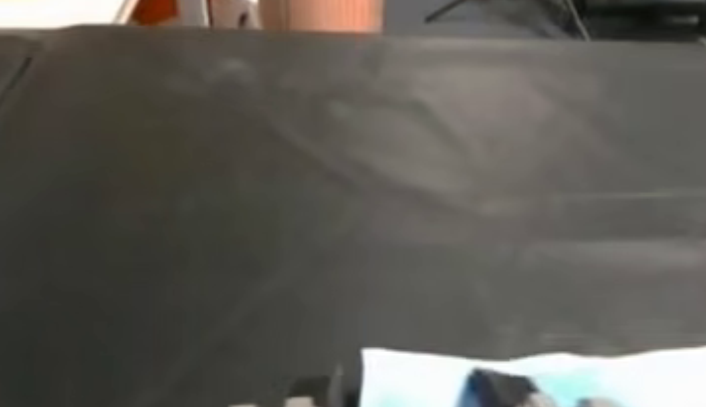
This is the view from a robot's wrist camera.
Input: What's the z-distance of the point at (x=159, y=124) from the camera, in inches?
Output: 13.7in.
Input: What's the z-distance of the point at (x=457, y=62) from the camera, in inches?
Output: 15.9in.
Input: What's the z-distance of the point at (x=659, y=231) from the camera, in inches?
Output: 11.5in.
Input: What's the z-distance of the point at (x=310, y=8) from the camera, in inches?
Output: 65.2in.
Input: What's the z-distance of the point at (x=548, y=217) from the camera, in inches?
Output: 11.7in.
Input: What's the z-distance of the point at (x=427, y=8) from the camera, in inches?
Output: 94.3in.
